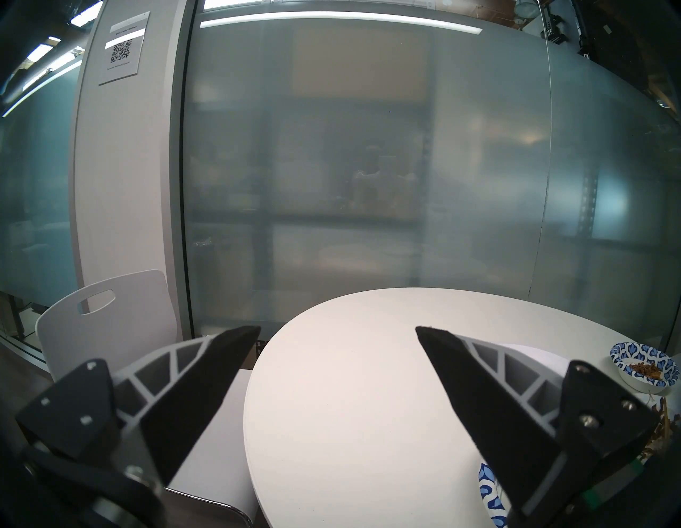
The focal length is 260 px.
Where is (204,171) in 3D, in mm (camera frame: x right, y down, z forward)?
(-483, -326, 883)

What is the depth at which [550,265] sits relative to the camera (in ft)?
3.005

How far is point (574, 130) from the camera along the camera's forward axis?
2.593ft

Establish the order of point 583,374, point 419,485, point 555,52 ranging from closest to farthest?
point 583,374 < point 419,485 < point 555,52

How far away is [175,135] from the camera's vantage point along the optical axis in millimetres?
820

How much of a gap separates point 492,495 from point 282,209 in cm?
89.4

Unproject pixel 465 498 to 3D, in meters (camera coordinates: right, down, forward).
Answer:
(0.126, 0.235, 0.208)

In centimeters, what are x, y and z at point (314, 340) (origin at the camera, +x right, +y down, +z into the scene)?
(-4.9, 15.6, 51.1)

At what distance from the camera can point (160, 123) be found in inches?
30.76

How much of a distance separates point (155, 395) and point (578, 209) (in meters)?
1.284

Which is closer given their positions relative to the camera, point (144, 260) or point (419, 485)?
point (419, 485)

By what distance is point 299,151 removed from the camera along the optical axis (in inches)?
33.90

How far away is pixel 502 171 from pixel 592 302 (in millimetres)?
732

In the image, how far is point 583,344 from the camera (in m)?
0.497

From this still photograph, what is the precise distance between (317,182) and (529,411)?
0.894 metres

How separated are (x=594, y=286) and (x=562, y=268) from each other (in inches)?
8.58

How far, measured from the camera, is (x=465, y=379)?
0.076 metres

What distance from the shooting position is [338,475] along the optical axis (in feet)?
0.796

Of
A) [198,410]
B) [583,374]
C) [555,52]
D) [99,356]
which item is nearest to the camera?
[583,374]

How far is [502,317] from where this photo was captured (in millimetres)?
655

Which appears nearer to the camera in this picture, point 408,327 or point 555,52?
point 408,327

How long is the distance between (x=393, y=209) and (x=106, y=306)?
0.906 metres

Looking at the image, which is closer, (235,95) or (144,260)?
(235,95)
